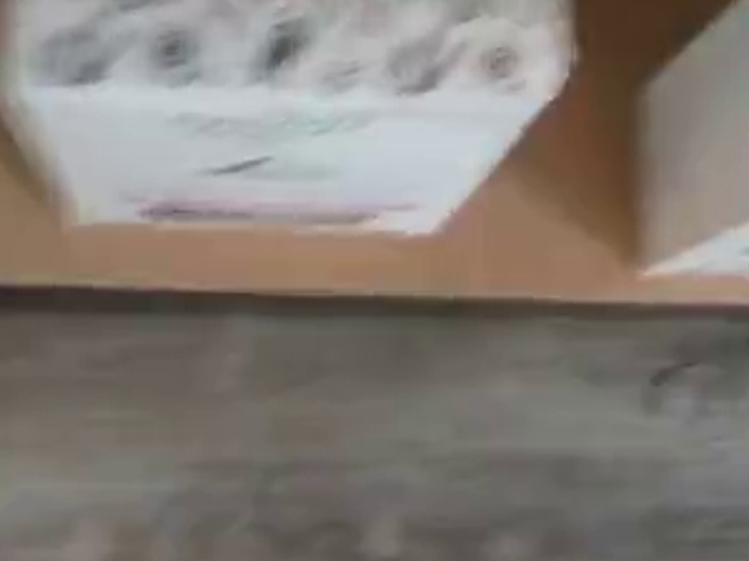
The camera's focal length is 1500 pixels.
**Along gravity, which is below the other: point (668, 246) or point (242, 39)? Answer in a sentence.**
The one that's lower is point (668, 246).

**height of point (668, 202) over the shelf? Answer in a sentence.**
Relative to the shelf, the height of point (668, 202) is 3.3 centimeters.

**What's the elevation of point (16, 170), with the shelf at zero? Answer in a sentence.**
Relative to the shelf, the height of point (16, 170) is 0.0 centimeters.

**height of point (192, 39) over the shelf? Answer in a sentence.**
Relative to the shelf, the height of point (192, 39) is 18.2 centimeters.

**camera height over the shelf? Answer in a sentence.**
The lens's height over the shelf is 50.2 centimeters.

